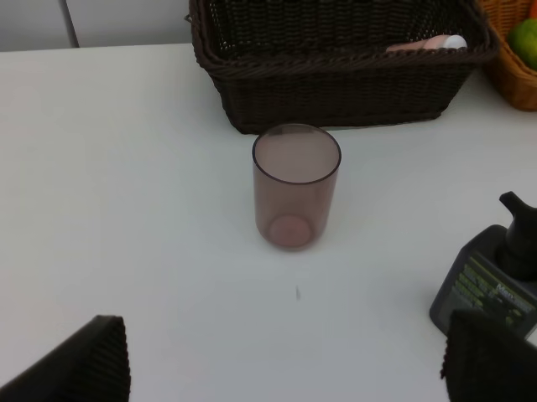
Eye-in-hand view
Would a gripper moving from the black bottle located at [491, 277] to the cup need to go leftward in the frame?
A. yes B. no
A
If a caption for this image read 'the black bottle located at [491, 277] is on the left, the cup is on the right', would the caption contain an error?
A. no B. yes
B
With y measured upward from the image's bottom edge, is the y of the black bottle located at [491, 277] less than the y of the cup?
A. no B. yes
B
